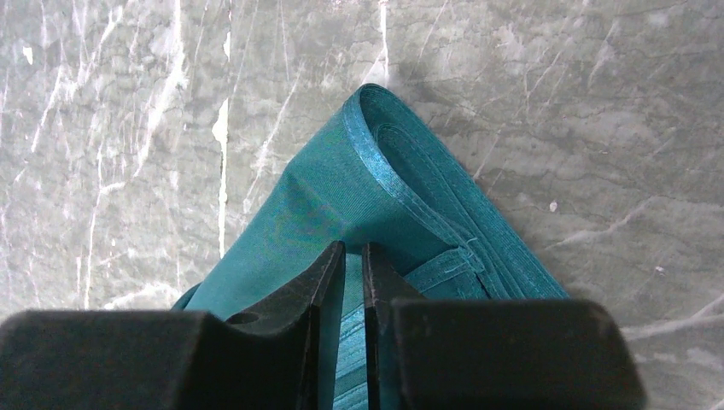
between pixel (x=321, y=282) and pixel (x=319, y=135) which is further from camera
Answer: Pixel (x=319, y=135)
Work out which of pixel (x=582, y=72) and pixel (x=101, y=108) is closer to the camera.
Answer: Pixel (x=582, y=72)
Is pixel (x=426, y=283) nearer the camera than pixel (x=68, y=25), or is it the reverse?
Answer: Pixel (x=426, y=283)
